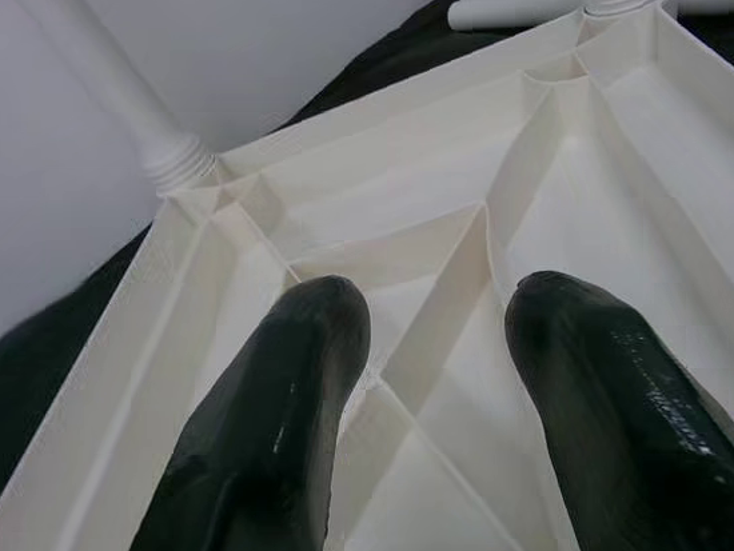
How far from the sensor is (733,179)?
0.175m

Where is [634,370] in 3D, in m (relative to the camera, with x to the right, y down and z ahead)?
(0.032, 0.011, 0.064)

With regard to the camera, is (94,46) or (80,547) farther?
(94,46)

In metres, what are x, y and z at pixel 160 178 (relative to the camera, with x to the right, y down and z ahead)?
(-0.145, -0.069, 0.390)

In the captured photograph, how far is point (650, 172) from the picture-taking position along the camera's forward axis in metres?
0.195

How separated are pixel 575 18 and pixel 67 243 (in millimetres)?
375

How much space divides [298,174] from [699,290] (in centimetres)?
24.1

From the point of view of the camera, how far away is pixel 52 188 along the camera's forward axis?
15.63 inches

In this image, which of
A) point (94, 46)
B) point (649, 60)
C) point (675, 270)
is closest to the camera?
point (675, 270)

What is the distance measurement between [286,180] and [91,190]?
0.162 meters

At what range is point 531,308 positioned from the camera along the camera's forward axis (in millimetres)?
89

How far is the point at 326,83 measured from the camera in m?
0.503

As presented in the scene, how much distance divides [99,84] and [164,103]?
0.045m

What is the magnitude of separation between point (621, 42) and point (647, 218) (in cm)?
10.2

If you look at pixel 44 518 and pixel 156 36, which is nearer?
pixel 44 518

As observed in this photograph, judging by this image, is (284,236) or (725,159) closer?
(725,159)

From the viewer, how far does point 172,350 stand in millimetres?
259

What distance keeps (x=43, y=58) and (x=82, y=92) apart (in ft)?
0.097

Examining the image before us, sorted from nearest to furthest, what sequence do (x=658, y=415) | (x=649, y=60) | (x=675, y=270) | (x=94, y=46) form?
(x=658, y=415) → (x=675, y=270) → (x=649, y=60) → (x=94, y=46)

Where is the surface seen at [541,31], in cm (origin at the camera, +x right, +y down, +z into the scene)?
(8.6, -12.1, 26.2)

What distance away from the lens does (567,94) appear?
24.6 cm

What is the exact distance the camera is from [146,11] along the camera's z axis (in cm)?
39.1

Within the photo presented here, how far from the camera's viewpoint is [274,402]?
0.064m
